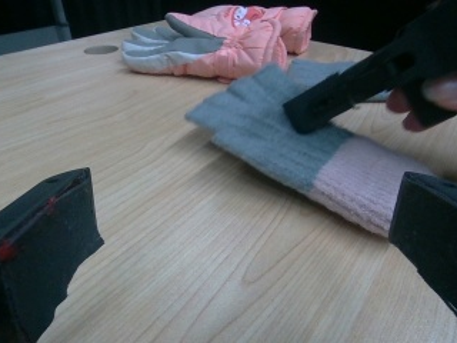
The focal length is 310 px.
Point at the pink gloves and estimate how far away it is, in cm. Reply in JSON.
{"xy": [233, 39], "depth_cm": 34.1}
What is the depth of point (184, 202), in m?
0.192
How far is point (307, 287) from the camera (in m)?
0.144
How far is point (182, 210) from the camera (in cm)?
18.6
